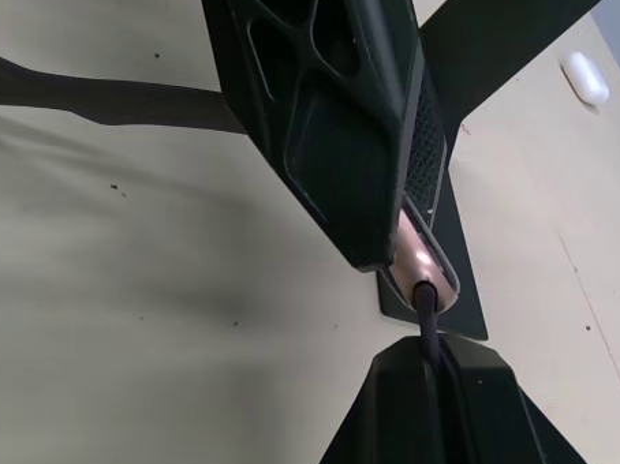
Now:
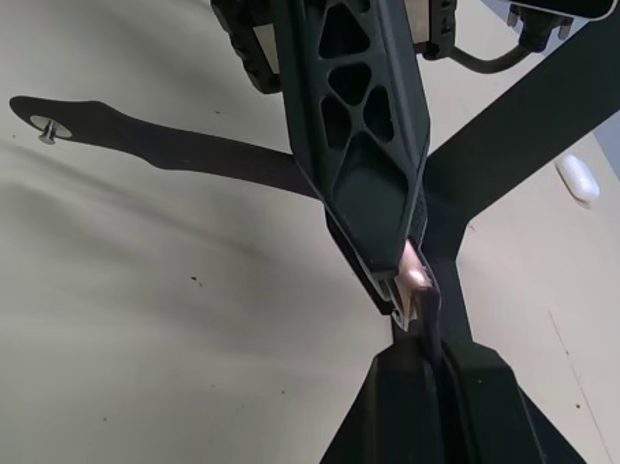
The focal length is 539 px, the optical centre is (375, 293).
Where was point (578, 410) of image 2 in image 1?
[588, 332]
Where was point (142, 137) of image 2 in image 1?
moved
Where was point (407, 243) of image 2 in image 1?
moved
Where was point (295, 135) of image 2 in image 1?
moved
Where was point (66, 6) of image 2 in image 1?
out of view
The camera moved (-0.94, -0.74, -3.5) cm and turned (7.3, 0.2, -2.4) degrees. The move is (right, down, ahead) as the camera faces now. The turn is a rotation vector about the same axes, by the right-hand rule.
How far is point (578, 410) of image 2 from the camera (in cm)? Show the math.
Same point in image 1: (588, 332)
Lens distortion: small
With the camera's turn undone = (588, 332) rotated by (-7.3, -0.2, 2.4) degrees = (586, 411)
Shift in x = 586 - 578 = 8 px, too small to triangulate
Depth ~ 31.7 cm
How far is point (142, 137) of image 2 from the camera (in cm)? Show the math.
Same point in image 1: it moved, so can't triangulate
Depth ~ 14.2 cm
